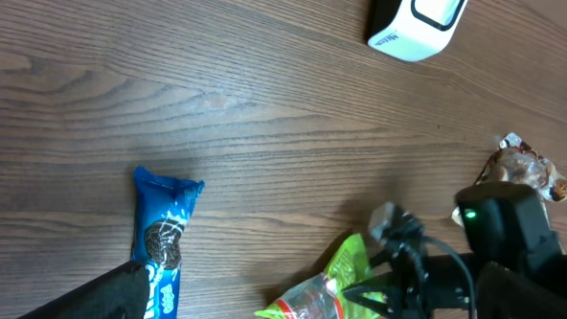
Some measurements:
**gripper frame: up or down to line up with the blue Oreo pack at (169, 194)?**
down

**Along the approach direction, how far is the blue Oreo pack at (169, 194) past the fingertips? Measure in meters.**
0.164

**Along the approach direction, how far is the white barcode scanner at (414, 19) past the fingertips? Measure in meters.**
0.307

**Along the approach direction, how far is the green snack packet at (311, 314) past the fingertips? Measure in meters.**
0.181

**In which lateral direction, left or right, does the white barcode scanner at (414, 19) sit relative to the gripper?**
right

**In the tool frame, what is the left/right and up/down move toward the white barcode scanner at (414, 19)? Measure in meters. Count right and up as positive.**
(0.117, 0.070)

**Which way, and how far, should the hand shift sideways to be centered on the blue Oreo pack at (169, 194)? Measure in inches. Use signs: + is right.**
-4.8

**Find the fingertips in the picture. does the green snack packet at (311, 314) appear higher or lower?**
lower

